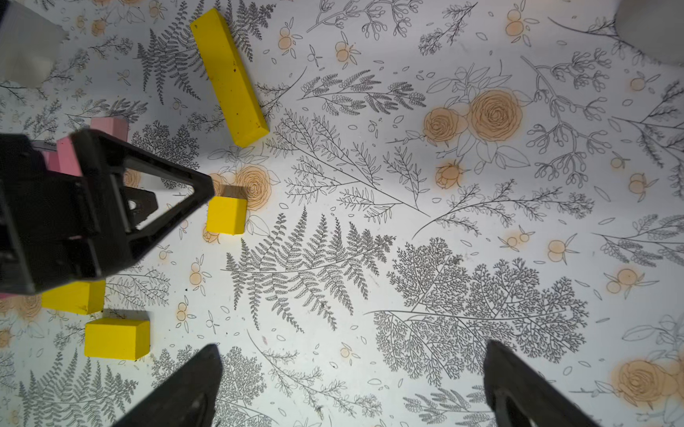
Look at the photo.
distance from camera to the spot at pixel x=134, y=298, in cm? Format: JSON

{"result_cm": 28.0}

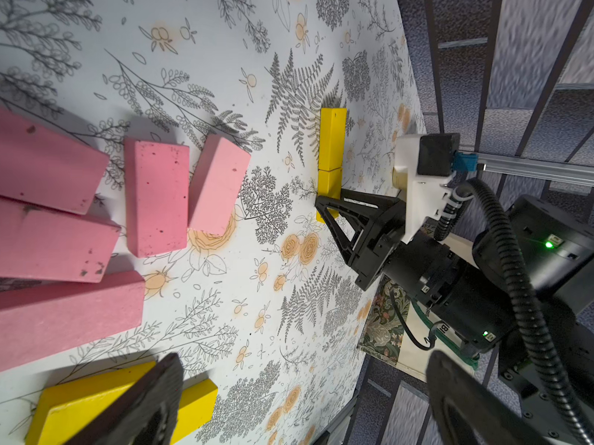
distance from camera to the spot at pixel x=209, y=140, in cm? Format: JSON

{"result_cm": 16.5}

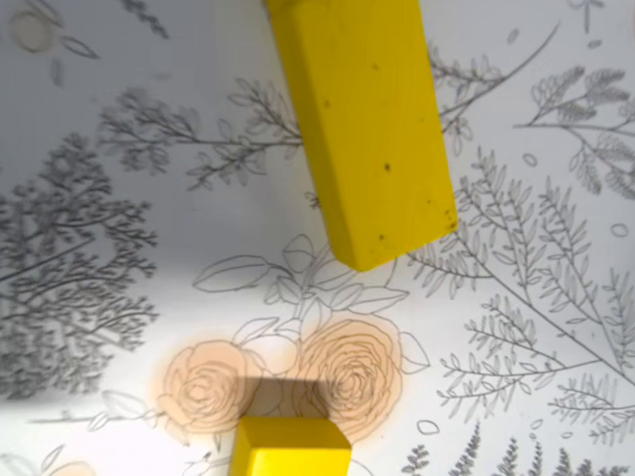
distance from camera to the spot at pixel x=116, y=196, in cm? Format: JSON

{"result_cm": 10.3}

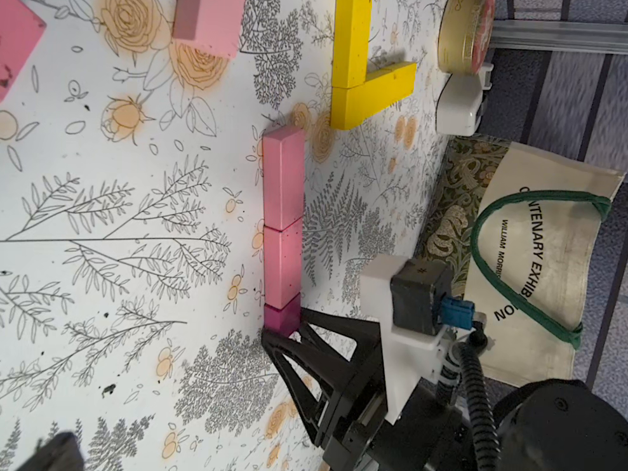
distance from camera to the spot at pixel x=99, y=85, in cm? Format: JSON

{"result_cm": 16.2}

